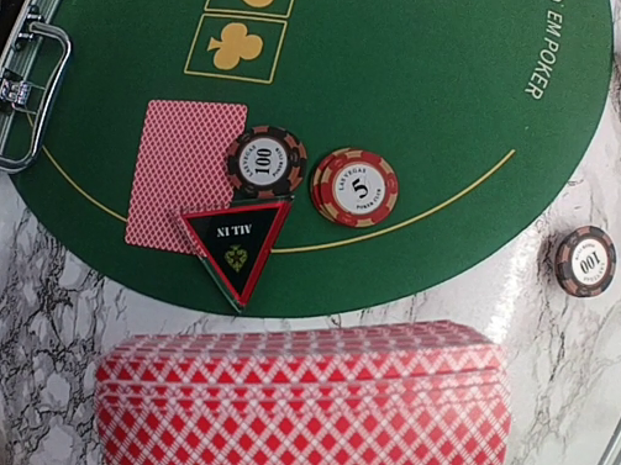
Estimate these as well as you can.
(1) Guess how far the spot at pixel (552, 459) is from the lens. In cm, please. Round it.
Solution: 21 cm.
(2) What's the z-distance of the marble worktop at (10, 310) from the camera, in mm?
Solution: 238 mm.
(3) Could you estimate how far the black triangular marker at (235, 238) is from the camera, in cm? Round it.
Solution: 22 cm.
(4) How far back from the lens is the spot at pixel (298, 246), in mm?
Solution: 224 mm.
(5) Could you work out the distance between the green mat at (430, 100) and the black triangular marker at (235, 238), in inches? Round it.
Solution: 5 in.
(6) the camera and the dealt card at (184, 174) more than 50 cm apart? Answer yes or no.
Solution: No.
